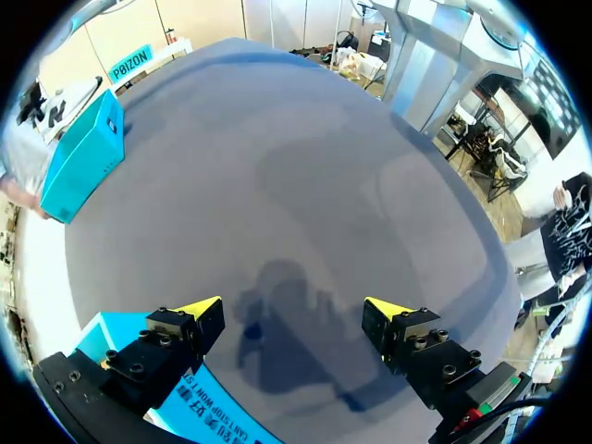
camera range to the surface at (371, 274) - 10 inches
estimated depth of the surface at (420, 320) - 3 inches
the surface at (255, 312) depth (from camera) - 10 inches
camera range to the surface at (349, 317) - 10 inches
estimated depth of the surface at (320, 95) - 16 inches
distance from camera to the surface at (427, 277) - 10 inches
